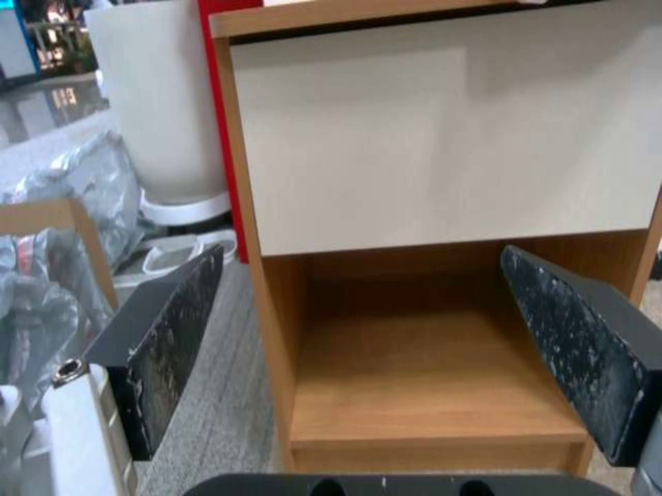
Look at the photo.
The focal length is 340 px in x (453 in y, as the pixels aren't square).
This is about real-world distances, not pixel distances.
The Euclidean distance from the point at (485, 287) to the point at (448, 68) measures 17.4 inches.
Relative to the camera, the point at (587, 338) sits at a depth of 3.3 inches.
Between the point at (485, 287) and the point at (38, 375), the lens is nearest to the point at (38, 375).
From the lens, the point at (56, 228) is about 26.3 inches away.
The front-to-back separation from the point at (479, 450) back to the point at (187, 418) is 5.1 inches.
